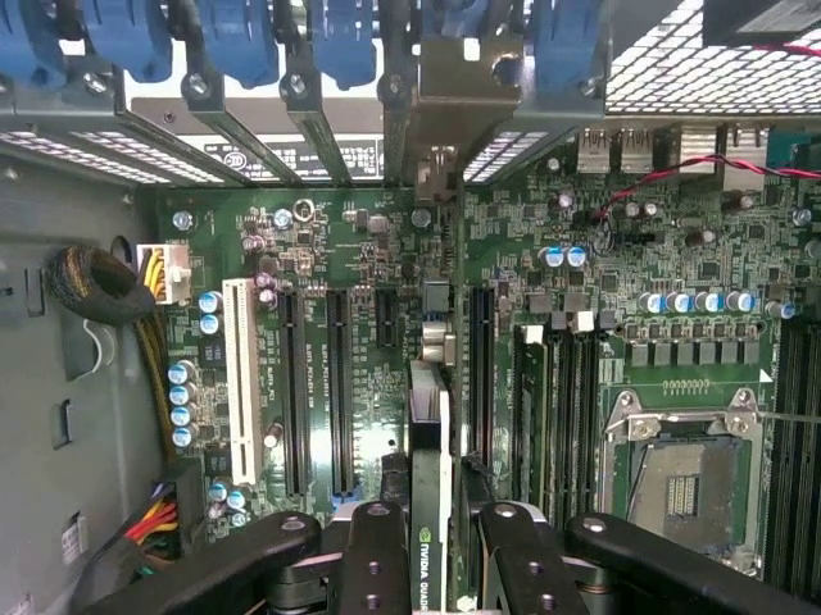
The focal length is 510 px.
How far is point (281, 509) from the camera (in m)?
0.226
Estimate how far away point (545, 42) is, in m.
0.094
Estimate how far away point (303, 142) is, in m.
0.139
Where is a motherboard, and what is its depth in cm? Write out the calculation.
Position in the image: (613, 364)
Edge pixels: (168, 331), (779, 374)
Span in the image = sqrt((779 - 168)^2 + (374 - 331)^2) = 613 px
True span: about 27.5 cm
Distance from the camera = focal length * true span / span in the image = 510 * 27.5 / 613 = 22.9 cm
